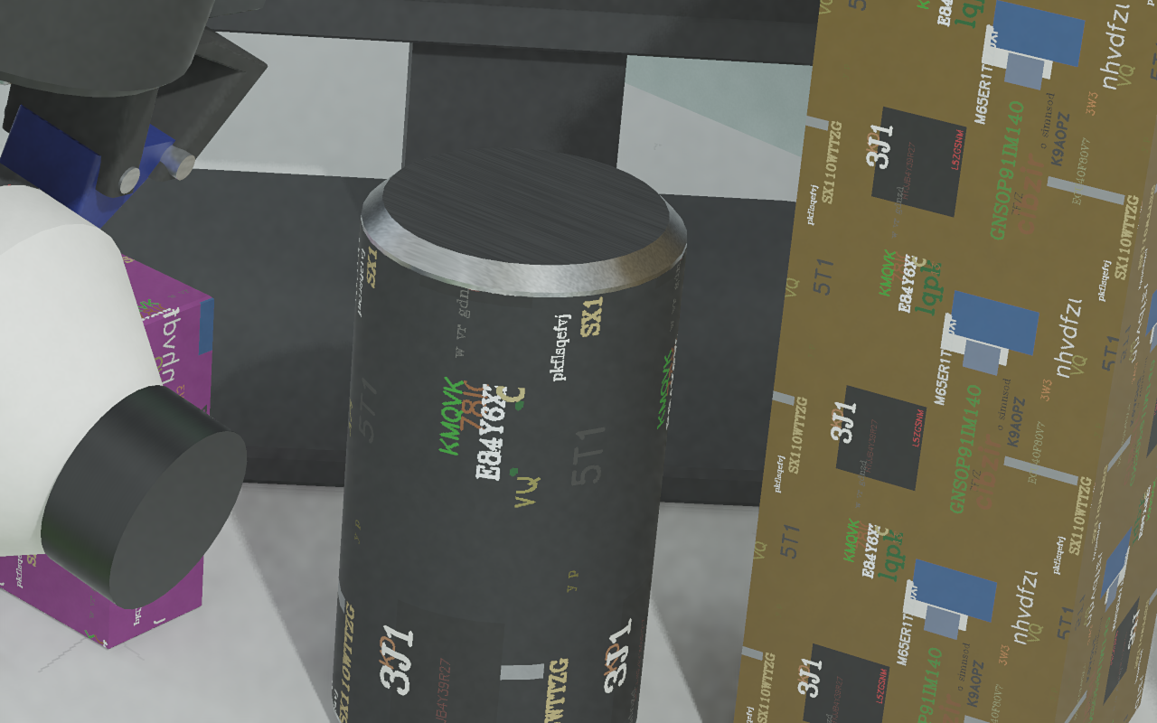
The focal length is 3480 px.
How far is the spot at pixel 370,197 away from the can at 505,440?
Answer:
6 centimetres
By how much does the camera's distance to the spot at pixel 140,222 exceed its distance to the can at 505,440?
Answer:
26 centimetres
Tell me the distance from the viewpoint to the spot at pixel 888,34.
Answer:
66 centimetres
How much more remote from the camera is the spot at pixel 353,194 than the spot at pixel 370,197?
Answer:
27 centimetres
